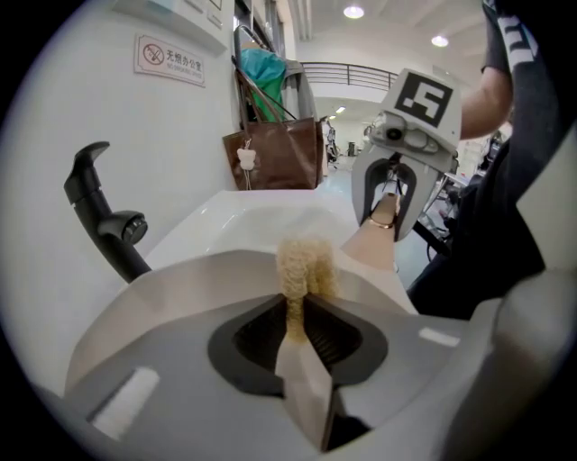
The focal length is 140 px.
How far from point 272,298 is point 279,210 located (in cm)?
25.6

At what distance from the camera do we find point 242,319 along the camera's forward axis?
6.4 cm

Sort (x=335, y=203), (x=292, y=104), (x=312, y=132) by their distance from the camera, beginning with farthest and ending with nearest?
(x=292, y=104) > (x=312, y=132) > (x=335, y=203)

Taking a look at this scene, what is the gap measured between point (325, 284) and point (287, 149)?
47.3cm

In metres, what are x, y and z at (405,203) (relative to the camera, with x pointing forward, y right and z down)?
(0.131, 0.136, -0.031)

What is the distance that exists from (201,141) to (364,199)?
46.1 centimetres

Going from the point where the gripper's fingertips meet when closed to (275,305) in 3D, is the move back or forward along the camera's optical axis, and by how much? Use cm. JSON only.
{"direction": "back", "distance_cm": 2.6}

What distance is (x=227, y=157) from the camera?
457 millimetres

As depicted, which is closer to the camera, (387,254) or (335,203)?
(387,254)

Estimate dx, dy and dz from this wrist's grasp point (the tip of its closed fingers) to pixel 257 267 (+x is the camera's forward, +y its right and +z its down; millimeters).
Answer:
(26, -42, -14)

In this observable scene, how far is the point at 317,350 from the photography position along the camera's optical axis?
8.1 cm

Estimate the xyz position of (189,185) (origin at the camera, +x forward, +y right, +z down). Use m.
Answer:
(0.319, -0.277, -0.122)

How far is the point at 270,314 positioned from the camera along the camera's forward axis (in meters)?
0.079

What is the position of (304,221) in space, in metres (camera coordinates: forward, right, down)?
(0.313, 0.034, -0.020)

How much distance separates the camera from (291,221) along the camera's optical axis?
0.315 m

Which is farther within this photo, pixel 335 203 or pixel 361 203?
pixel 335 203

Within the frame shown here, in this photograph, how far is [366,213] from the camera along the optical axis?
6.19 inches

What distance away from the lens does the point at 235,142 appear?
1.430 ft

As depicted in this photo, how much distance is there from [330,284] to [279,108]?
614mm

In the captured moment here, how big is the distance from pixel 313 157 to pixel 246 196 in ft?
0.926

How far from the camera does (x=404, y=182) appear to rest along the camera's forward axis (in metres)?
0.141

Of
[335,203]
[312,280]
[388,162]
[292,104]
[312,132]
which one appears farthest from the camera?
[292,104]

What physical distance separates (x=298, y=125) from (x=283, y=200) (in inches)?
11.60

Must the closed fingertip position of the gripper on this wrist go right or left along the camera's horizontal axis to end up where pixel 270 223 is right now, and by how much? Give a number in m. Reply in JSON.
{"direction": "left", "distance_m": 0.051}

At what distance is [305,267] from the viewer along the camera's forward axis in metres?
0.102

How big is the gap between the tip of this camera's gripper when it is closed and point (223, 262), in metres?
0.085

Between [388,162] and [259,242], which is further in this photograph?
[259,242]
